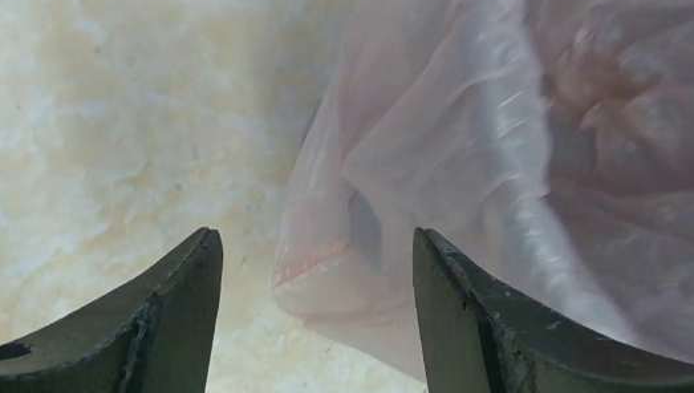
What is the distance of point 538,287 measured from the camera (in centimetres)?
16.2

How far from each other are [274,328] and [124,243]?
0.119m

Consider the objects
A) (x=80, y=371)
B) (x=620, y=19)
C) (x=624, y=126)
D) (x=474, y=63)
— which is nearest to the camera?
(x=80, y=371)

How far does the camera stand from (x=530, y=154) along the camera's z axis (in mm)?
164

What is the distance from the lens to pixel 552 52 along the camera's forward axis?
1.175ft

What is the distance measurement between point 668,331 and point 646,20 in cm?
16.2

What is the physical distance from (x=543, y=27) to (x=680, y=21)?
0.225ft

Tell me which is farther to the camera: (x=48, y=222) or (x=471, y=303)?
(x=48, y=222)

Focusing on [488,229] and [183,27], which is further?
[183,27]

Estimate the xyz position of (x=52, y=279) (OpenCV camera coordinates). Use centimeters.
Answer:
(-18.9, 5.3, 35.8)

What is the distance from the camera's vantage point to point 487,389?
8.6 centimetres

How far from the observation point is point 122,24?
39.0cm

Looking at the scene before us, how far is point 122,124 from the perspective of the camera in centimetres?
38.4

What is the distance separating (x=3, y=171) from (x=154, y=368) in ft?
1.076

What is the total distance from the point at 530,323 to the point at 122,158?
0.347 meters

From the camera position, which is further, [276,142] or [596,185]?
[276,142]

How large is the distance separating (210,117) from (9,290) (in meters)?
0.171

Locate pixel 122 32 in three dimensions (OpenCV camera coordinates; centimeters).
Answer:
(-15.8, -11.5, 38.9)

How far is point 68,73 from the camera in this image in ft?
1.225

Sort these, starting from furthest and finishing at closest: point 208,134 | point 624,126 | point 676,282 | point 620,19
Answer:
point 208,134, point 624,126, point 620,19, point 676,282

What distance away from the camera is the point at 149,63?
0.394m

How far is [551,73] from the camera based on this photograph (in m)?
0.377

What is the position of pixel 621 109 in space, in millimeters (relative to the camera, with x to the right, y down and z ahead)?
(166, -53, 353)
